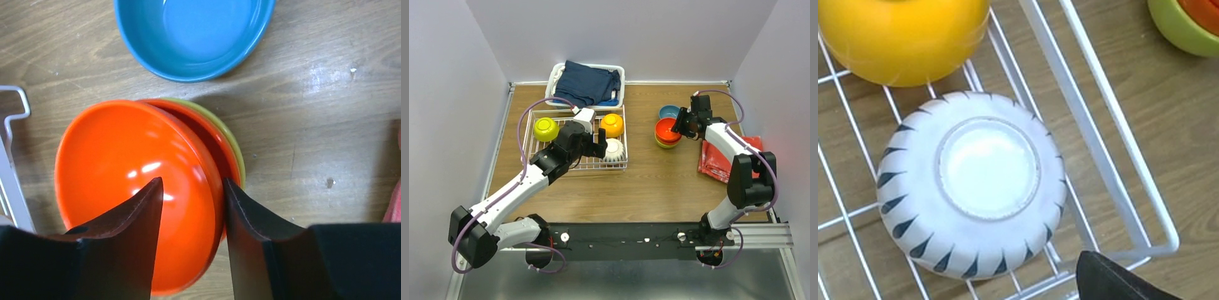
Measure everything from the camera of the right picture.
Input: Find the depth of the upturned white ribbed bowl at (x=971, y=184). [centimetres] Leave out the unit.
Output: 25.1
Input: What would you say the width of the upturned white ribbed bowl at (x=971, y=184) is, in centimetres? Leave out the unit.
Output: 10.4
